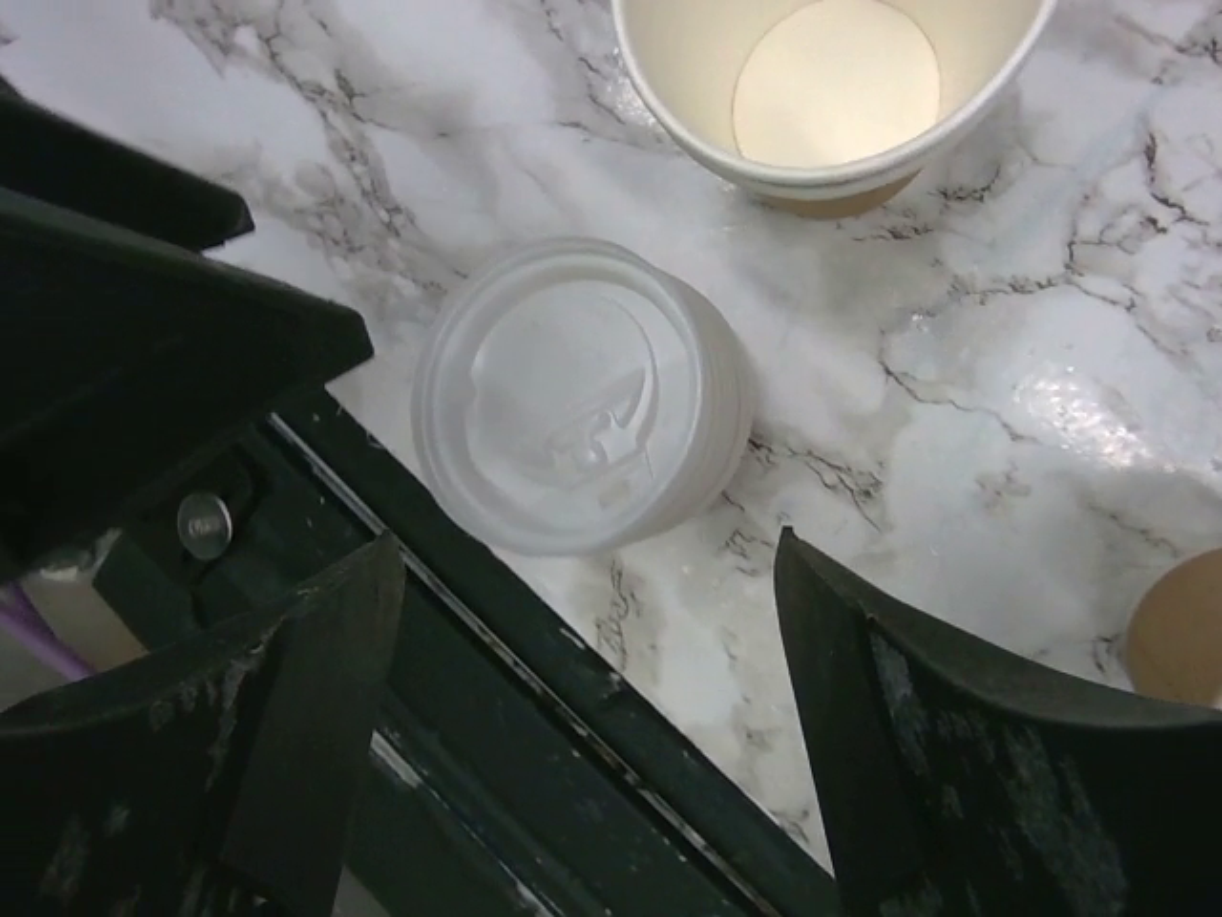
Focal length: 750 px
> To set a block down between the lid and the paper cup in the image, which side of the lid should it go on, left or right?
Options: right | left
right
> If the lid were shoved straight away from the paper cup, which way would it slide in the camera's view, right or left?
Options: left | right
left
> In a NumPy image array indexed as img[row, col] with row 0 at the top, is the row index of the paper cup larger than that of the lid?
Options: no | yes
no
